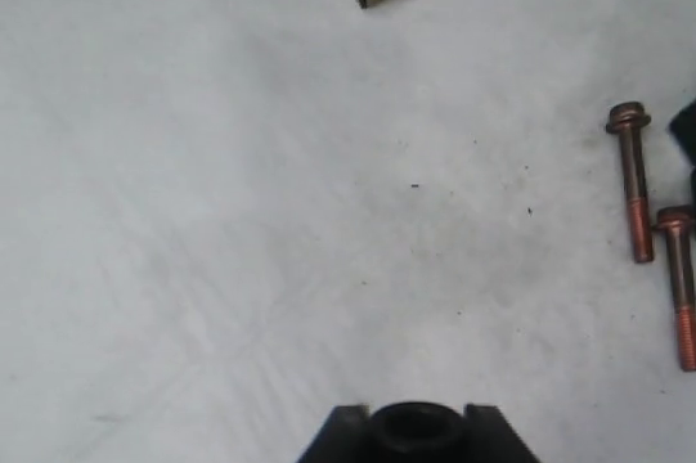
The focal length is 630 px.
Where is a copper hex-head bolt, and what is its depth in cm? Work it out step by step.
Pixel: (627, 118)
Edge pixels: (627, 102), (631, 248)
Apparent span = √((631 − 627)² + (248 − 102)²) = 146 px
Actual span ≈ 6.7 cm
Depth = focal length × actual span ÷ apparent span = 630 × 6.7 ÷ 146 = 28.9 cm
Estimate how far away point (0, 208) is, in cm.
29.4
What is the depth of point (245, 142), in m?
0.301
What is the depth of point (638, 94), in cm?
31.1
